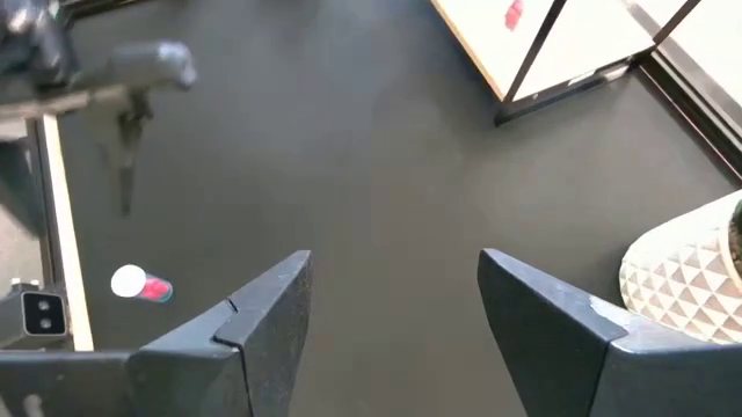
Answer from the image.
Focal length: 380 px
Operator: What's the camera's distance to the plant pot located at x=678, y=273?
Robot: 29.9cm.
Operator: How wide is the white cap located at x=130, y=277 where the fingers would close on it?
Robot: 2.9cm.
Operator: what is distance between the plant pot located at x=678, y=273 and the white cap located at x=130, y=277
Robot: 45.9cm.
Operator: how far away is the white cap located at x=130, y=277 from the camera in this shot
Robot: 33.0cm.
